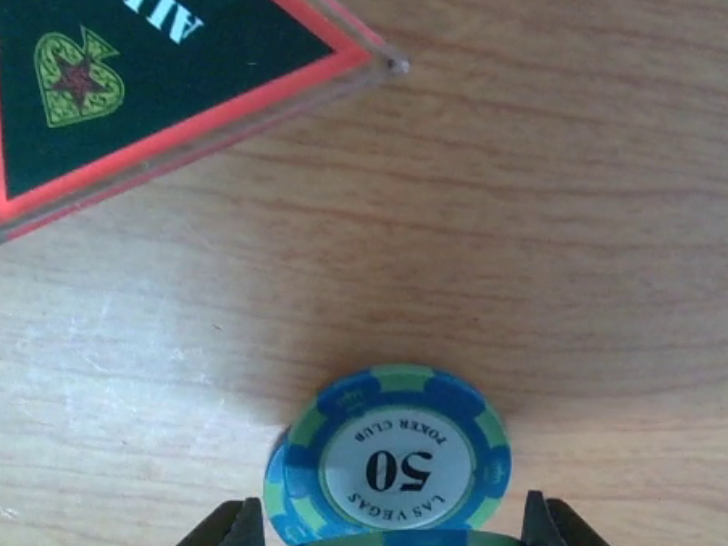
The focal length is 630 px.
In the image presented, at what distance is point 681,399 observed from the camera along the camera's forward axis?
0.112 m

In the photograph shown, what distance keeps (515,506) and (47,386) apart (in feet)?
0.292

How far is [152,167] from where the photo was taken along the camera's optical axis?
0.304 feet

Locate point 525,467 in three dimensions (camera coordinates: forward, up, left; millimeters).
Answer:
(116, -37, -30)

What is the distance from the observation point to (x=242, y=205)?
100 mm

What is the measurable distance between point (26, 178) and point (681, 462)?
0.122 meters

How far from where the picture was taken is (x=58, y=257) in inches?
4.03

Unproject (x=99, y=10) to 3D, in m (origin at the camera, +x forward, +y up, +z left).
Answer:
(0.086, 0.035, 0.035)

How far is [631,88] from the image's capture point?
9.3 cm

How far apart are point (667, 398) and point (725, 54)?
0.058 meters

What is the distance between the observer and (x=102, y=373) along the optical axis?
10.9cm

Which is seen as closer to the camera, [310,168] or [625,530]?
[310,168]

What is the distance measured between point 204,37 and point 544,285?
0.064m

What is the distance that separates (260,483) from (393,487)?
26mm

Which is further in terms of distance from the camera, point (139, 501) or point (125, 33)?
point (139, 501)

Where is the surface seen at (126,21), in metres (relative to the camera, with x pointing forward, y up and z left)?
(0.086, 0.033, 0.032)

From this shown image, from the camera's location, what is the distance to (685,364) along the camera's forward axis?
10.9 cm

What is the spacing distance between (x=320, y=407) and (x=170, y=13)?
0.204 ft

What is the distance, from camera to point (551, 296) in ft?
0.344

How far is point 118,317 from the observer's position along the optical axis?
0.106m
